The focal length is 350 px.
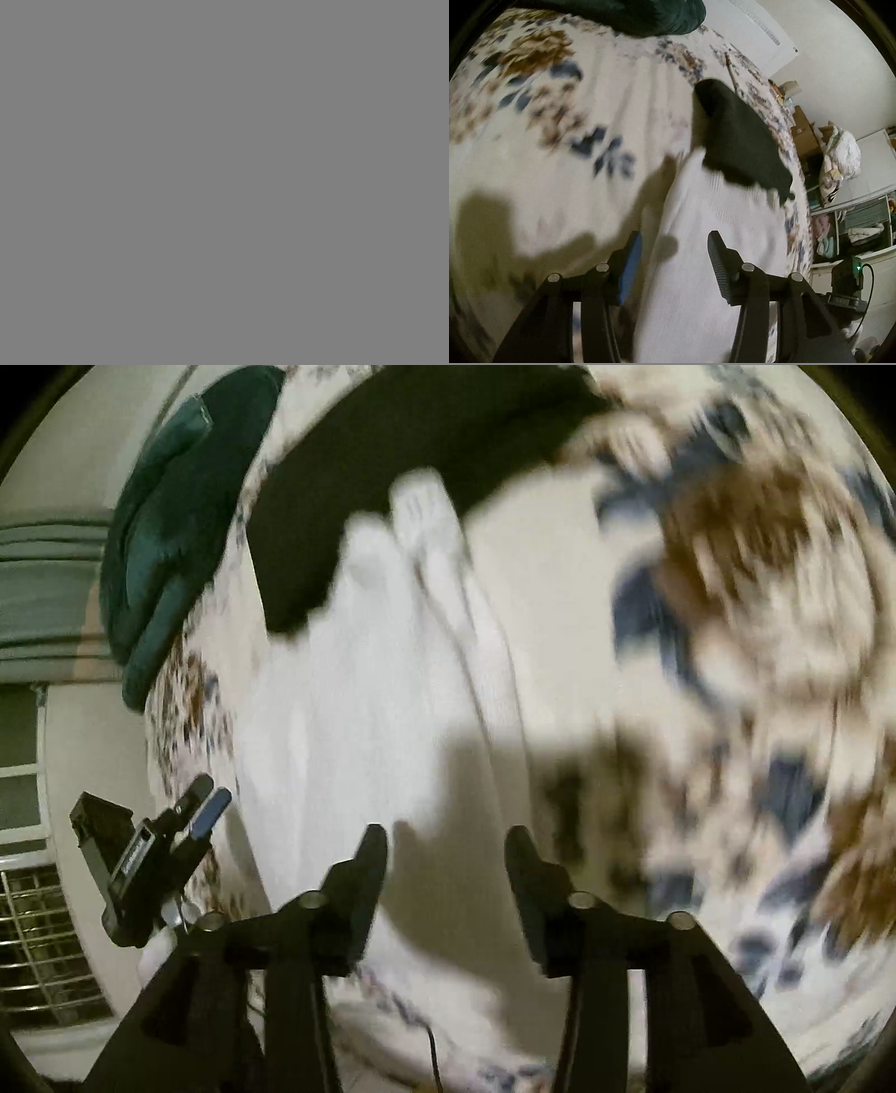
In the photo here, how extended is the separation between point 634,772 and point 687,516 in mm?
134

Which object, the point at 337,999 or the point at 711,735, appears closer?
the point at 711,735

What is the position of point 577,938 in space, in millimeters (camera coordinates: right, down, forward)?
(32, 46, 67)

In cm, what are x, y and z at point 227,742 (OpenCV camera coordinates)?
(-28.9, -0.2, 38.8)

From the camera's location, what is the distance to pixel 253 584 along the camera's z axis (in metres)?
0.340

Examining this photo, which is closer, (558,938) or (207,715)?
(558,938)

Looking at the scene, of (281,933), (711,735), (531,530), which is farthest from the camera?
(531,530)

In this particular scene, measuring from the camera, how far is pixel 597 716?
0.489 feet

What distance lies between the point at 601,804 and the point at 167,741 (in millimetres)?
843

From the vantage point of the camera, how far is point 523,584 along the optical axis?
16.3 cm

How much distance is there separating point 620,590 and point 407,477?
0.139 m

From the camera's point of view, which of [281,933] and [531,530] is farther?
[531,530]

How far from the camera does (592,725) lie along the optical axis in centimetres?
15.0

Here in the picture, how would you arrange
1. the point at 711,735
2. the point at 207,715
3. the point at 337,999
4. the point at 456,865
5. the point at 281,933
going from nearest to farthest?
the point at 281,933 → the point at 711,735 → the point at 456,865 → the point at 337,999 → the point at 207,715

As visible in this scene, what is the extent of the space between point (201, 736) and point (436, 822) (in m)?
0.467

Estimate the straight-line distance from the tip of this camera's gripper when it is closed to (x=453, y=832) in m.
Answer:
0.065

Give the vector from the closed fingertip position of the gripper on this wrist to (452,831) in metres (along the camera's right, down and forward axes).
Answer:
(0.003, 0.014, 0.063)

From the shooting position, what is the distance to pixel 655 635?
0.130 metres

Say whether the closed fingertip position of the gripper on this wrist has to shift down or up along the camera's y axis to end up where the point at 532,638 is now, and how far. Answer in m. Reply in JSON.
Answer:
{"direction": "up", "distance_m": 0.090}

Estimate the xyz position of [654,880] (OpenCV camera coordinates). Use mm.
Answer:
(103, 67, 134)

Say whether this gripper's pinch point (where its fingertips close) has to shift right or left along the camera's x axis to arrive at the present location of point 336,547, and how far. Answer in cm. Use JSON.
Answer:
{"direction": "left", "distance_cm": 7.3}

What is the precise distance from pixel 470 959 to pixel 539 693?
0.173 metres

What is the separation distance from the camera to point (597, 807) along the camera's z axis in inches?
6.00

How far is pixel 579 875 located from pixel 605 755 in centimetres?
6.4

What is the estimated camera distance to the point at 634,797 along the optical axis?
142mm

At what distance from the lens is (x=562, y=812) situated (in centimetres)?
16.2

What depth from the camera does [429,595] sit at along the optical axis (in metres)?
0.189
